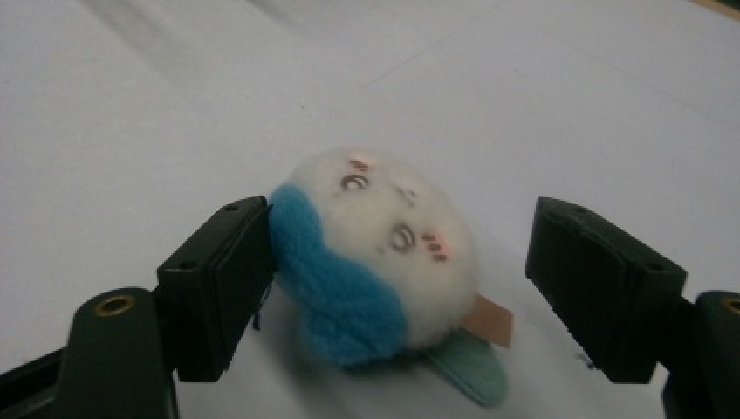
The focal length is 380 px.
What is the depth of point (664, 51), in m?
0.243
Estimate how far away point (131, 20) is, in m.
0.189
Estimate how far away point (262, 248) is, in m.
0.086
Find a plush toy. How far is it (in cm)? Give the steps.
Pixel: (374, 247)
Opposite edges: (297, 302), (477, 262)
Apparent size = √((477 − 297)² + (302 − 262)²) = 184 px
Real size ≈ 5.0 cm
Distance = focal length × real size ÷ apparent size = 380 × 5.0 ÷ 184 = 10.3 cm
